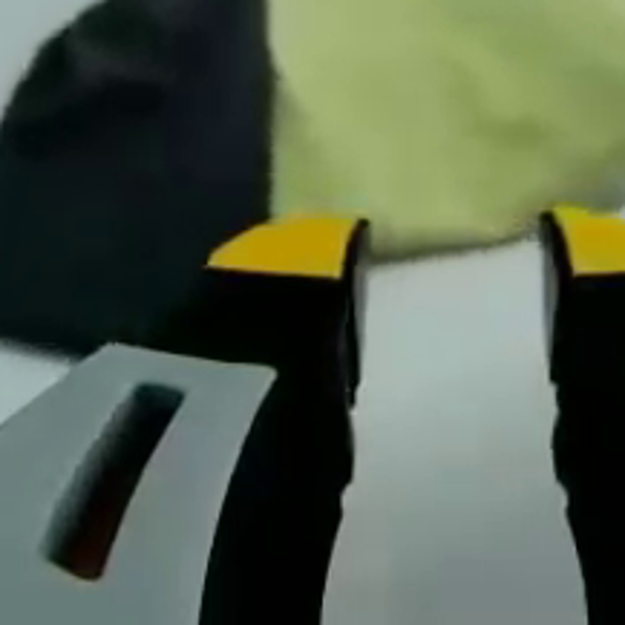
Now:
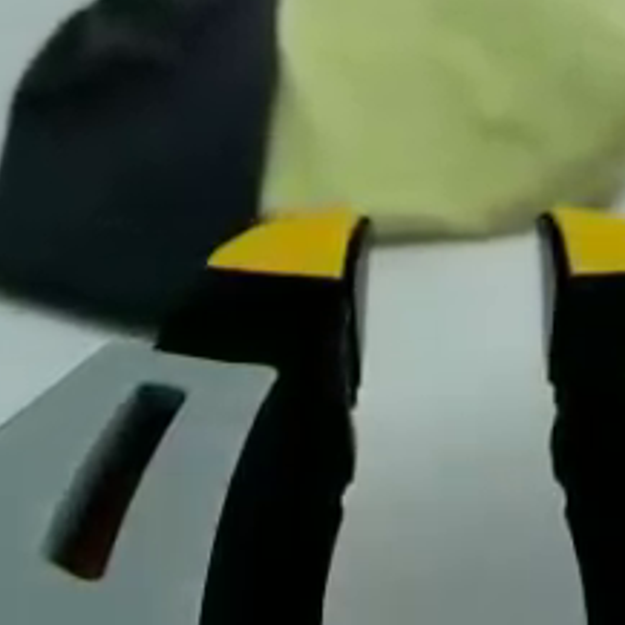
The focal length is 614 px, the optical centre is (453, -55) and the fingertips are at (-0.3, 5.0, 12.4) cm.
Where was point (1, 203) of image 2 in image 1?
out of view
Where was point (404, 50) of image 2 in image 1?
[403, 52]
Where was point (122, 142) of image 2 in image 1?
[117, 170]
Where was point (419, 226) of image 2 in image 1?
[429, 236]
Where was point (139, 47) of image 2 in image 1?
[129, 68]
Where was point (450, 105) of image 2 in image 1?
[456, 108]
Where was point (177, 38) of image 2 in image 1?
[166, 55]
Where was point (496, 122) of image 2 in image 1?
[505, 123]
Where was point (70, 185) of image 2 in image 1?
[67, 221]
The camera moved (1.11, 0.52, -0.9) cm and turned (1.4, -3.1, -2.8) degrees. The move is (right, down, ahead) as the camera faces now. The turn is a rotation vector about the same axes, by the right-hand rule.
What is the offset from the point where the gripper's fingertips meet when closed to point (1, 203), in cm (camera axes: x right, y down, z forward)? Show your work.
In image 1: out of view, so can't triangulate
Estimated depth ≈ 16.8 cm
Right of the camera ≈ -16.9 cm
Down from the camera ≈ 9.7 cm
Offset = (right, down, depth) − fingertips = (-16.9, 9.7, 16.8) − (-0.3, 5.0, 12.4) = (-16.6, 4.7, 4.4) cm
Is that point where the fingertips would close? no
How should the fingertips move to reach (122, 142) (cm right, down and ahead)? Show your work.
In image 1: (117, 170)
Lens distortion: too large to triangulate
Estimated depth ≈ 20.0 cm
Right of the camera ≈ -12.6 cm
Down from the camera ≈ 7.5 cm
Offset = (right, down, depth) − fingertips = (-12.6, 7.5, 20.0) − (-0.3, 5.0, 12.4) = (-12.3, 2.5, 7.6) cm
Is that point where the fingertips would close? no
